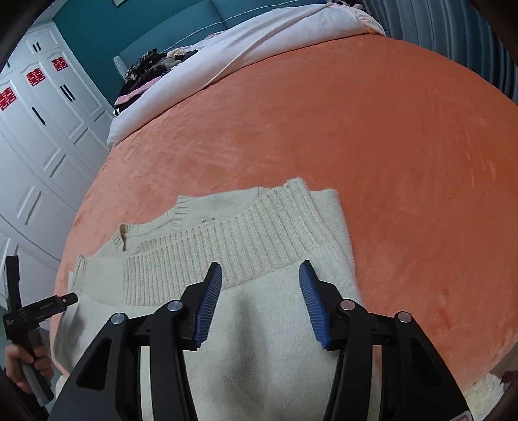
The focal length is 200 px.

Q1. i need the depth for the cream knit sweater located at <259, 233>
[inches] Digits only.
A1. 7.3

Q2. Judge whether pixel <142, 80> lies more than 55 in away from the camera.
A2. No

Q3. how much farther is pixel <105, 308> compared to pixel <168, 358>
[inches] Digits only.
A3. 6.2

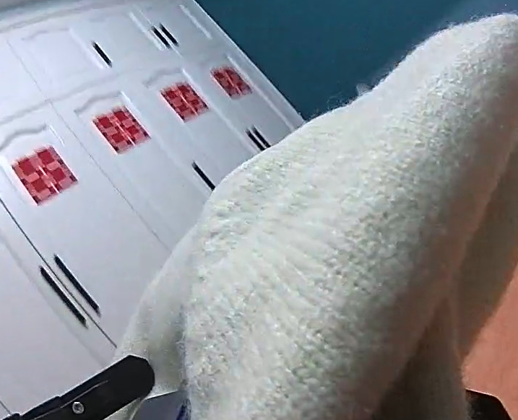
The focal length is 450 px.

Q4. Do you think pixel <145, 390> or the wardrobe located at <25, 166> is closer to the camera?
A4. pixel <145, 390>

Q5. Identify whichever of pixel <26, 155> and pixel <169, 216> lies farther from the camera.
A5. pixel <169, 216>

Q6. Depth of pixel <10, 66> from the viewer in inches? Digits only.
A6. 57.2

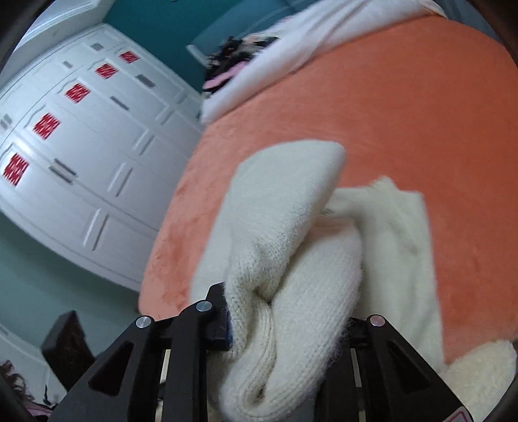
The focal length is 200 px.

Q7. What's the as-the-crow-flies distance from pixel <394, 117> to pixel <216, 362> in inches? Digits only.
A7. 16.6

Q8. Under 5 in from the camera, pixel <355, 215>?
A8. No

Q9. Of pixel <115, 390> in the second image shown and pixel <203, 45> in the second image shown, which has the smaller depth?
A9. pixel <115, 390> in the second image shown

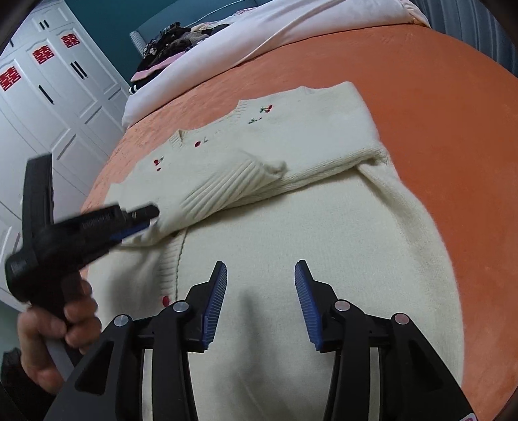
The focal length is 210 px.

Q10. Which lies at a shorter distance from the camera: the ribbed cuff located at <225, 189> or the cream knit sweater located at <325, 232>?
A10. cream knit sweater

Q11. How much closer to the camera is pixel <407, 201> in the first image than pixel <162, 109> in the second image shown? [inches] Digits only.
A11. 66.1

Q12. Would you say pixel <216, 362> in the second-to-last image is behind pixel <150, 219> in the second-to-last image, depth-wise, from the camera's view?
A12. No

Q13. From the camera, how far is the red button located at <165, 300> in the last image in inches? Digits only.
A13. 6.9

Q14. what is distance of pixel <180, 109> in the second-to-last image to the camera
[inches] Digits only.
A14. 64.6

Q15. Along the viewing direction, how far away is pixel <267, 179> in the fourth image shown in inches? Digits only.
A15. 7.5

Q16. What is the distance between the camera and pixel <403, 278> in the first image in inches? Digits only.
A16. 5.0

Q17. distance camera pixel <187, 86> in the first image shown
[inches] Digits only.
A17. 27.2

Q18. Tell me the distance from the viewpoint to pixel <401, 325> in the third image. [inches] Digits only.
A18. 5.2

